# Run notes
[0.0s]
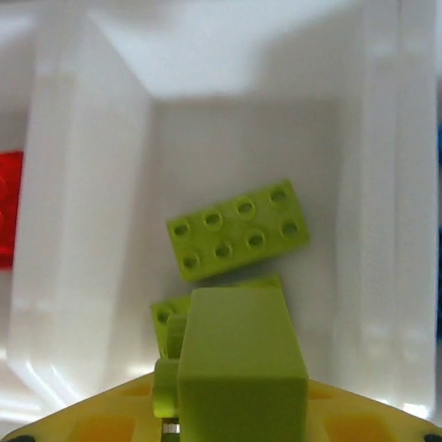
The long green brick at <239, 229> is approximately 3.2 centimeters in width.
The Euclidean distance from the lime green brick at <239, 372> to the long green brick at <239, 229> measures 12.8 centimeters.
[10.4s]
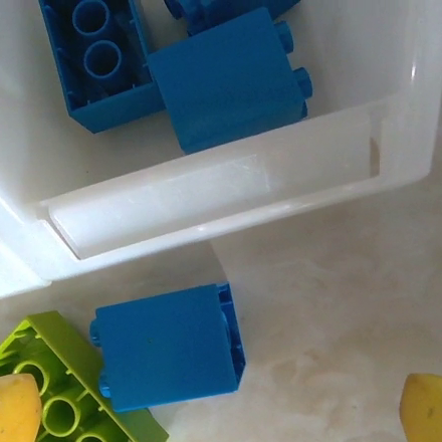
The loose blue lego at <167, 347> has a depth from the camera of 11.7 centimeters.
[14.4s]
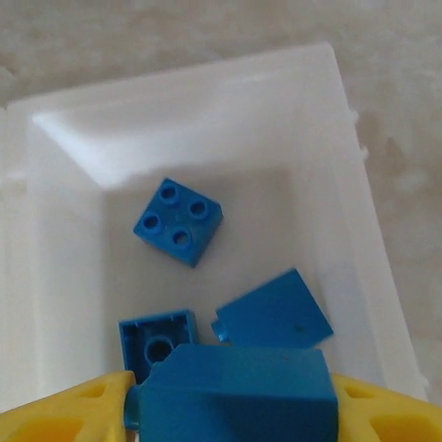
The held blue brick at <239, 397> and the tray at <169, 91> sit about 10.9 centimeters from each other.
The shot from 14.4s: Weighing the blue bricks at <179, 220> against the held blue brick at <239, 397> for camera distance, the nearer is the held blue brick.
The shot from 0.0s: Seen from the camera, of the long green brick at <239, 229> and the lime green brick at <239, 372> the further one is the long green brick.
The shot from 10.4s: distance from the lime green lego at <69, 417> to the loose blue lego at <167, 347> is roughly 5.0 centimeters
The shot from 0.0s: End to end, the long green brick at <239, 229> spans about 6.4 centimeters.
